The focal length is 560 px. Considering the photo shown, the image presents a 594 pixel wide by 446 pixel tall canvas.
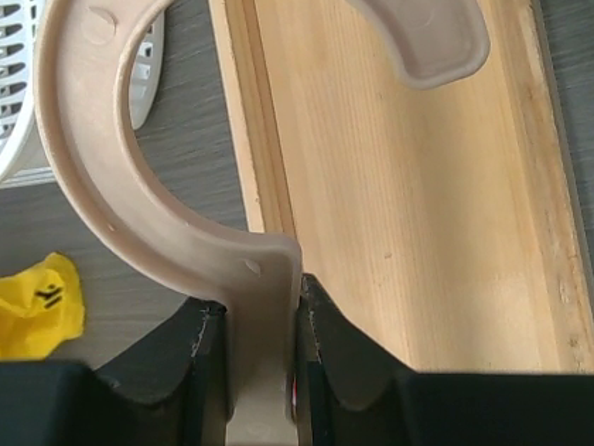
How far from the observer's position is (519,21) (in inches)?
13.38

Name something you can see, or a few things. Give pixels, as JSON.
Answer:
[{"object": "thin light-wood hanger", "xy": [81, 88]}]

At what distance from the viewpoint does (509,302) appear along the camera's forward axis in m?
0.40

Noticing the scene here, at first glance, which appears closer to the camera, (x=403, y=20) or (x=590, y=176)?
(x=403, y=20)

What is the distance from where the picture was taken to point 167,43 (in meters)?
0.55

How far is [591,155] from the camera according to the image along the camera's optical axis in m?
0.37

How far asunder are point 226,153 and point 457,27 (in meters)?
0.44

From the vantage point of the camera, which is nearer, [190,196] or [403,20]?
[403,20]

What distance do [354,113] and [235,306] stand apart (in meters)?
0.36

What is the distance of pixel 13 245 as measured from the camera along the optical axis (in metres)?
0.73

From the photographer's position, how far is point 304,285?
12.9 centimetres

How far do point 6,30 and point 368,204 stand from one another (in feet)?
1.77

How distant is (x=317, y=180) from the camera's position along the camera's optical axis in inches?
18.64

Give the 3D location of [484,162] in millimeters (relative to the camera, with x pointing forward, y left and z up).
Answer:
(403, -134, 44)

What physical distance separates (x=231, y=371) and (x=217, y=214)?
16.85 inches

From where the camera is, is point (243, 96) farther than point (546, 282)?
Yes

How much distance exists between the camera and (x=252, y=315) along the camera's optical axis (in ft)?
0.38

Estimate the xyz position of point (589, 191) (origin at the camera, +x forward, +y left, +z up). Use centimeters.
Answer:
(37.3, -19.3, 2.1)
